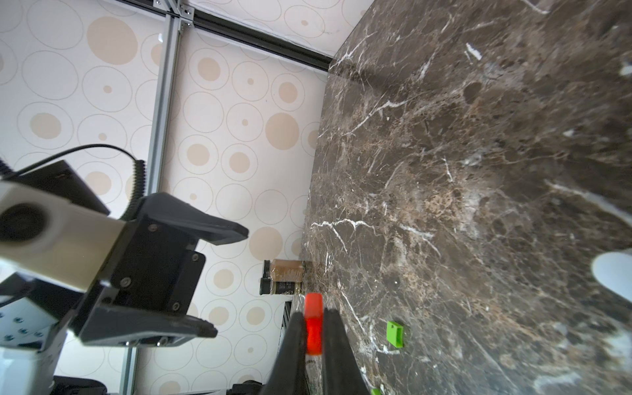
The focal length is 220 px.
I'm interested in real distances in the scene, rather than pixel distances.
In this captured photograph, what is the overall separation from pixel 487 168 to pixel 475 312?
0.10 metres

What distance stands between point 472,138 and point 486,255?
0.09m

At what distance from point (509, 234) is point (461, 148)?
7.5 centimetres

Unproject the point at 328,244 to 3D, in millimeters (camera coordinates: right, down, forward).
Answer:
(26, 91, 449)

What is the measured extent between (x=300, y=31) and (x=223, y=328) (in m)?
0.84

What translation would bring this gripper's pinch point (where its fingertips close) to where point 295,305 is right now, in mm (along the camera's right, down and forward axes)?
(-59, 238, 534)

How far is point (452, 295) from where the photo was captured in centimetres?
17.8

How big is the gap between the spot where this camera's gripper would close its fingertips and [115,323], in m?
0.13

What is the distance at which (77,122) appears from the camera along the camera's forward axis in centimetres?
54.2

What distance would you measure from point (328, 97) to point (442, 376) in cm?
56.7

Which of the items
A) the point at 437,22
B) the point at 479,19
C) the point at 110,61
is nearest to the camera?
the point at 479,19

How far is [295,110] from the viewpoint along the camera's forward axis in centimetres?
68.7

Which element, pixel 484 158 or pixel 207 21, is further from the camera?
pixel 207 21

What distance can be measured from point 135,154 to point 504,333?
2.507ft

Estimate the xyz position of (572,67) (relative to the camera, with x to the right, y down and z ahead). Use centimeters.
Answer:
(14.8, -6.9, 12.7)

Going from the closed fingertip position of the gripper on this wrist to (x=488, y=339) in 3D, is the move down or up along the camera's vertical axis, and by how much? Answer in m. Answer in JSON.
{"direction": "down", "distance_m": 0.039}

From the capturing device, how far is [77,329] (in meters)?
0.14

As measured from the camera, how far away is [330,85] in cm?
58.9

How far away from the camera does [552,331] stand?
0.12 meters

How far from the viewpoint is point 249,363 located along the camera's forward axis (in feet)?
2.40

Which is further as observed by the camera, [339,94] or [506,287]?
[339,94]

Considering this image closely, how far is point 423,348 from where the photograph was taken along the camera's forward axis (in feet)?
0.65

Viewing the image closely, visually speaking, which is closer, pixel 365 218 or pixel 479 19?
pixel 479 19

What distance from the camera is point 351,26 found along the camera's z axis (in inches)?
20.98

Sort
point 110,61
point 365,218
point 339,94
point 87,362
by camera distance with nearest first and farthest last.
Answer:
point 365,218, point 339,94, point 110,61, point 87,362

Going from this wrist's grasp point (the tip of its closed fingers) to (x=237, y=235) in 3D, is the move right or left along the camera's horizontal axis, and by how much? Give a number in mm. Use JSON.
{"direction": "left", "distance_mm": 59}

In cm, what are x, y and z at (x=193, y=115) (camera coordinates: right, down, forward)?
(-33.7, -21.0, 61.1)
